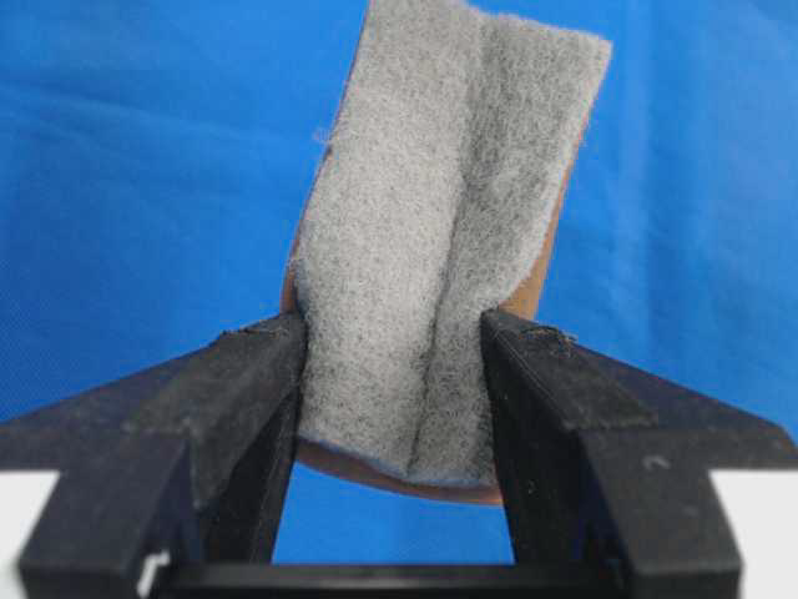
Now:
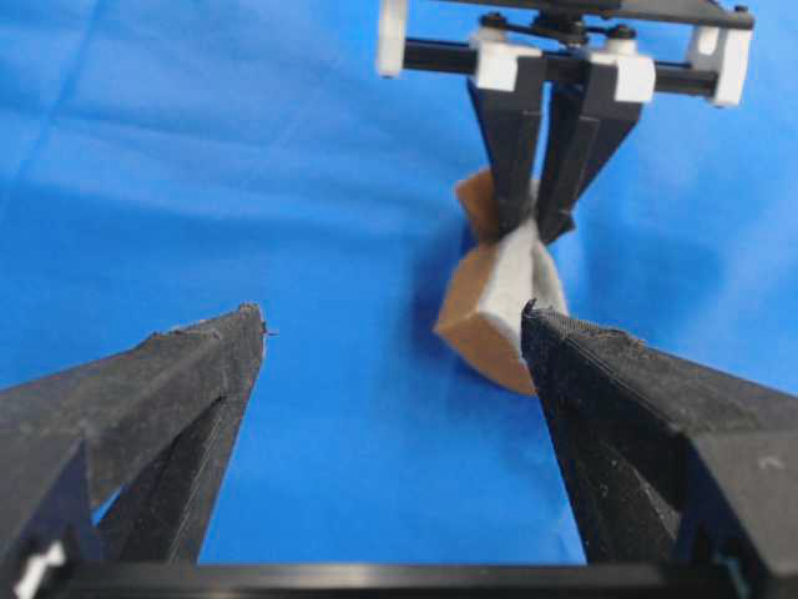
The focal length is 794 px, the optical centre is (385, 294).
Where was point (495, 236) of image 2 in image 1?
moved
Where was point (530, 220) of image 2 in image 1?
moved
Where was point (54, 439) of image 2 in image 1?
on the gripper
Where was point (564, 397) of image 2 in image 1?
on the gripper
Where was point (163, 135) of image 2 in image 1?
[125, 115]
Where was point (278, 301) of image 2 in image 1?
hidden
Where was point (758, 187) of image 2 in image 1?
out of view
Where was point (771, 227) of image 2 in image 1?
out of view
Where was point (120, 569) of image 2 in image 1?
on the gripper
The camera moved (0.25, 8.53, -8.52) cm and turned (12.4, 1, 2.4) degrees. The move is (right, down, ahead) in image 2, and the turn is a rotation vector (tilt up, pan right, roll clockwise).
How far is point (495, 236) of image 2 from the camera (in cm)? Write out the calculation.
Same point in image 1: it moved, so can't triangulate
Depth by eye ≈ 33.6 cm
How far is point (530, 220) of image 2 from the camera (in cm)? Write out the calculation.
Same point in image 1: it moved, so can't triangulate
Depth by eye ≈ 33.6 cm
